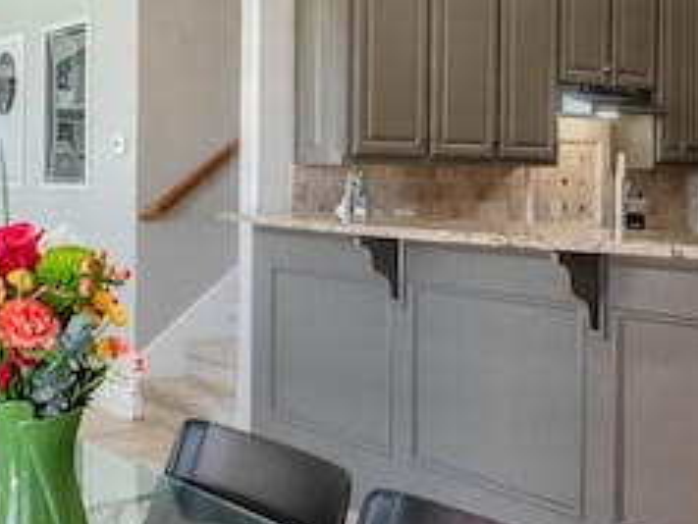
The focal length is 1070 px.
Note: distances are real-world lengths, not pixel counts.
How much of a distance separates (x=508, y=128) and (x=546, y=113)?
0.28m

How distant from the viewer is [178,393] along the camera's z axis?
5334mm

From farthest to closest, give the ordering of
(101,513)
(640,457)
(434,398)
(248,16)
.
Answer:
1. (248,16)
2. (434,398)
3. (640,457)
4. (101,513)

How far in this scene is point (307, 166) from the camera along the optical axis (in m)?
4.60

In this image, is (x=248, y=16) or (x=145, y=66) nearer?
(x=248, y=16)

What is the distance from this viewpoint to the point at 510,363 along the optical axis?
339cm

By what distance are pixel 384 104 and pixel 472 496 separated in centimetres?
172

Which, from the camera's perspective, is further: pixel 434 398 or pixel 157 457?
pixel 157 457

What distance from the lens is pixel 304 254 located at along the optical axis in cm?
419

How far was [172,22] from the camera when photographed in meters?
5.53

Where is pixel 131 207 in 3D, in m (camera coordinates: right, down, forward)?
(-1.11, -0.29, 5.53)

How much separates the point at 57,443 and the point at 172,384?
401cm

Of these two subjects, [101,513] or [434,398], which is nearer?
[101,513]

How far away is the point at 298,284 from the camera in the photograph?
4.22 metres

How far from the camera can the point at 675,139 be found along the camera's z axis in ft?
19.4

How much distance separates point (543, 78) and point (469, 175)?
0.62 metres

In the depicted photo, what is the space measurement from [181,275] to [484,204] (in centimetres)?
161

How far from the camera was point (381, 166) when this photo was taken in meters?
4.90

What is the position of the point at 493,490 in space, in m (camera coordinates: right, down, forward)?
(0.46, 0.71, 3.46)

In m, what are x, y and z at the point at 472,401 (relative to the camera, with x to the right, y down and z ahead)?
(0.41, 0.45, 3.54)

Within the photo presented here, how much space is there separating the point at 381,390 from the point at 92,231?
2.60 m

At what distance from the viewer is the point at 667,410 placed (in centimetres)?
292

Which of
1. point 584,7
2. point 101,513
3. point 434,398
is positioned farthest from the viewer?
point 584,7
